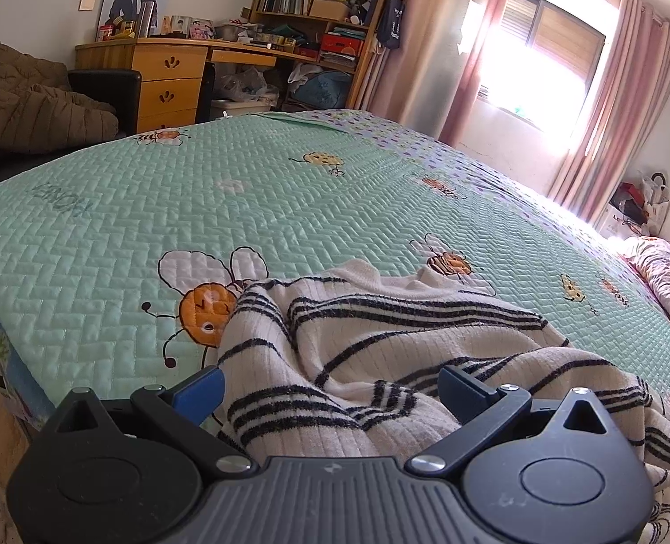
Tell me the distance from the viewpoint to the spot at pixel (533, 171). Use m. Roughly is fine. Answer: 2.16 m
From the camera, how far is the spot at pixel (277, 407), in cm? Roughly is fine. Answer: 14 cm
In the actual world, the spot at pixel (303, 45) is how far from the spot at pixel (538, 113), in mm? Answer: 2026 mm
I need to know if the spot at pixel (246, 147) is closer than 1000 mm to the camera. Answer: yes
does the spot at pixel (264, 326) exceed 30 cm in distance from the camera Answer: no
